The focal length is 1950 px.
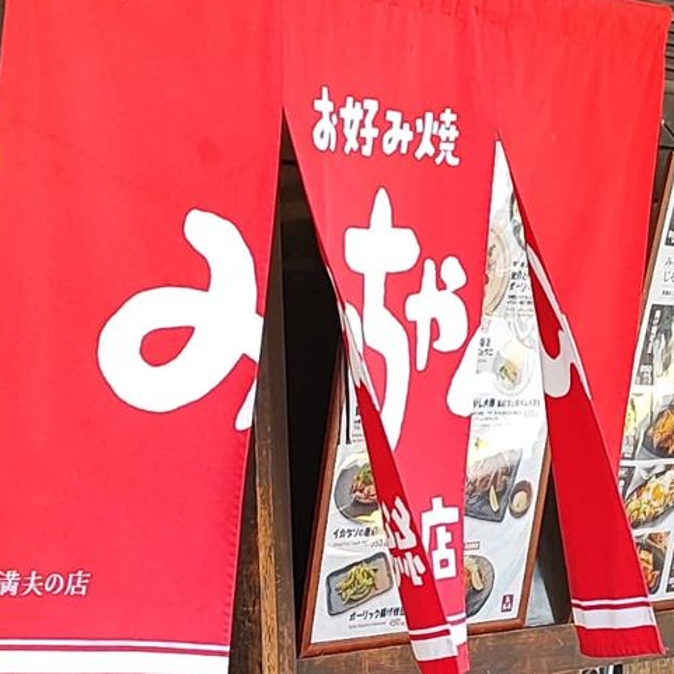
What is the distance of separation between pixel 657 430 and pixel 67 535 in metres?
2.76

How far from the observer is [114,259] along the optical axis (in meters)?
2.90

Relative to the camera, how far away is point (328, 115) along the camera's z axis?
10.6 feet

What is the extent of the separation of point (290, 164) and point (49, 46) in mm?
1774

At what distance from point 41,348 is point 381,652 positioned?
2.04m

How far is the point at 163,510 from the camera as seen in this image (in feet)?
9.74

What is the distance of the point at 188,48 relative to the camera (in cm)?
303

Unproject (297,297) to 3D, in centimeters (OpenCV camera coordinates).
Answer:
(-9, -9, 451)

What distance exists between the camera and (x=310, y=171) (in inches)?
125

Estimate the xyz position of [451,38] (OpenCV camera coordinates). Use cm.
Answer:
(20, -53, 346)

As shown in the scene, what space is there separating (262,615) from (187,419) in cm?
141

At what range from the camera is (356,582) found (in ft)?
14.8

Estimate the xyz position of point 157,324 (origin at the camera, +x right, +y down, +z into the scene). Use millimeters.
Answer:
(-274, -19, 2969)

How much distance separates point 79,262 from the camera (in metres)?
2.85

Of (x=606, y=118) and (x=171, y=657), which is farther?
(x=606, y=118)

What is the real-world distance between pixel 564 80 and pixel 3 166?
1316 millimetres

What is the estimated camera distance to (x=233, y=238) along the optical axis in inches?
121

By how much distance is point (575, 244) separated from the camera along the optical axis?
364 cm

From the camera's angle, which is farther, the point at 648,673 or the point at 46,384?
the point at 648,673

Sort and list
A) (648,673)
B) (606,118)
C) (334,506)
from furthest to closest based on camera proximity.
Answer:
(648,673) → (334,506) → (606,118)

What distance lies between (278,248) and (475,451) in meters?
0.73

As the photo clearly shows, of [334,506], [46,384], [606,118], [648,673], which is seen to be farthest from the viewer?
[648,673]

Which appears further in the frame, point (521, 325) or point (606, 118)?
point (521, 325)
